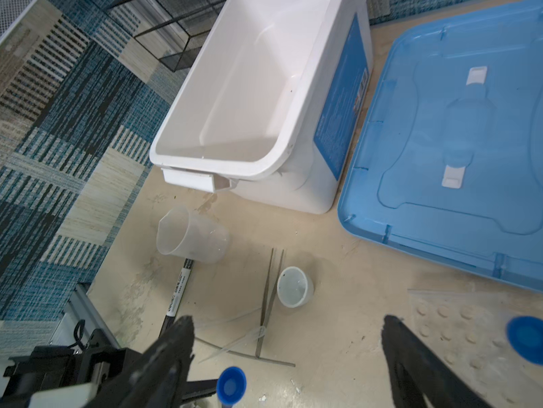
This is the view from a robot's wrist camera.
For the blue lid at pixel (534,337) to get to the white bin at pixel (254,135), it must be dragged across the image to the left.
Along the camera's depth axis, the white bin at pixel (254,135) relative to the blue lid is farther.
Gripper direction (vertical, image) to get closer to the blue lid: down.
the on-screen vertical direction for getting the blue lid to the white bin at pixel (254,135) is up
